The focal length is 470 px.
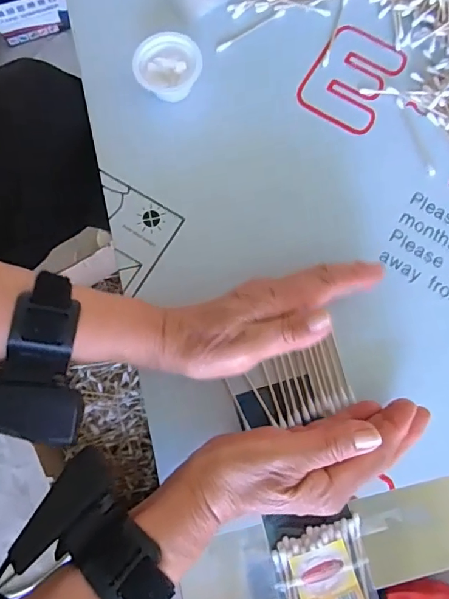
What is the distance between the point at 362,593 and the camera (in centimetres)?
32.0

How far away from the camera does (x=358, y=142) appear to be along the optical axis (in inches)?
15.10

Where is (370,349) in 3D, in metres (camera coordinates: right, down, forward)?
(0.114, 0.038, 0.366)

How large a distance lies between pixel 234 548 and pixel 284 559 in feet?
0.121

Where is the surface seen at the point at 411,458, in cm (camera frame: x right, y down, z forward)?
(13.6, 11.4, 34.6)

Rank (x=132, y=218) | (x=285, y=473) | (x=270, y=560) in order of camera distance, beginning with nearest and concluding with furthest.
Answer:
(x=285, y=473) < (x=270, y=560) < (x=132, y=218)

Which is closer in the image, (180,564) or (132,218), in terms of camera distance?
(180,564)

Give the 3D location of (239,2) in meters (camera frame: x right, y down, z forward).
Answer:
(0.013, -0.263, 0.394)

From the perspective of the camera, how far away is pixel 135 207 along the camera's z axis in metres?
0.375

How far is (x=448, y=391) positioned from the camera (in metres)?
0.354

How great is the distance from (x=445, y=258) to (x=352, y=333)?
0.310 feet

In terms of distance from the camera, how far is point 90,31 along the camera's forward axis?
0.410 meters

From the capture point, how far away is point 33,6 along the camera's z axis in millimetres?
828

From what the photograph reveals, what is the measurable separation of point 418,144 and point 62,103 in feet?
1.019

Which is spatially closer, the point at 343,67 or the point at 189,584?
the point at 189,584

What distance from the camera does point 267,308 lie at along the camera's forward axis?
0.939 feet

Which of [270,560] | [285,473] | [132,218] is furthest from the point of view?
[132,218]

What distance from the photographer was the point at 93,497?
0.288 m

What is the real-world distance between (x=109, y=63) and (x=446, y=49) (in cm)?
29.6

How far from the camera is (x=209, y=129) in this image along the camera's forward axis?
39.6cm

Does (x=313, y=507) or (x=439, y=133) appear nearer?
(x=313, y=507)

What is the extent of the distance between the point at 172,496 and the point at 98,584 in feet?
0.181

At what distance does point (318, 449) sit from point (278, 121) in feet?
0.870
